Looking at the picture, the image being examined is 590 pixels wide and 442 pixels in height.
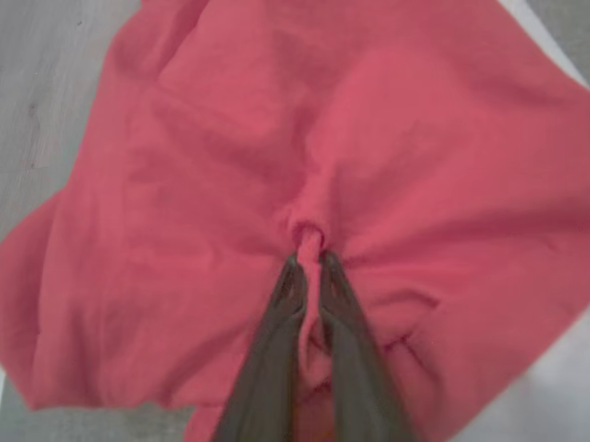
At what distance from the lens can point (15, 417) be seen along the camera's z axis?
0.12m

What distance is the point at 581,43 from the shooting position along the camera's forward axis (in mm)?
100

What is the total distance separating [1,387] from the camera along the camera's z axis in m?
0.13

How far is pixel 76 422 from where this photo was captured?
11.2 cm
